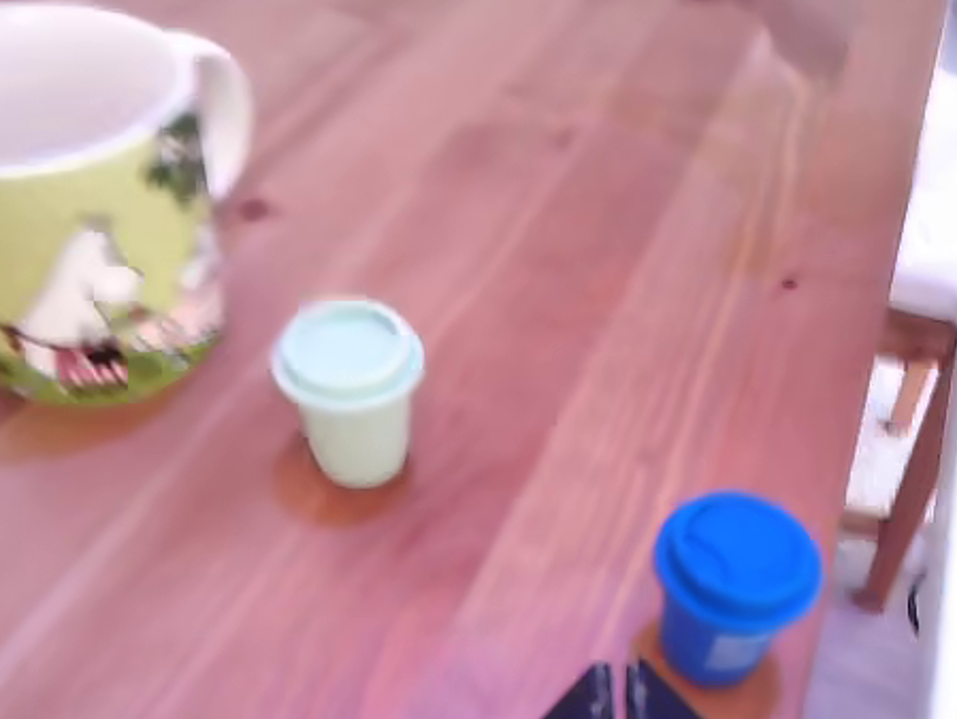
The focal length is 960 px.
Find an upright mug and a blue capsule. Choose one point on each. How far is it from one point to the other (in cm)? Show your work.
Upright mug: at (47, 193), depth: about 21.7 cm
Blue capsule: at (734, 583), depth: about 20.2 cm
Offset in the image plane: about 17.5 cm
Depth offset = 21.7 - 20.2 = 1.5 cm
Straight-line distance = sqrt(offset in the image plane^2 + depth offset^2) = sqrt(17.5^2 + 1.5^2) = 17.6 cm
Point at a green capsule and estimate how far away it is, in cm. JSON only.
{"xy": [350, 385], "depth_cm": 23.0}
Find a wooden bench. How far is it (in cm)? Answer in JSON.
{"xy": [529, 237], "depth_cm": 34.3}
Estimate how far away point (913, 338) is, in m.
0.837
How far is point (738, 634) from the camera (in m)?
0.201
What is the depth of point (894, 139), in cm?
40.8
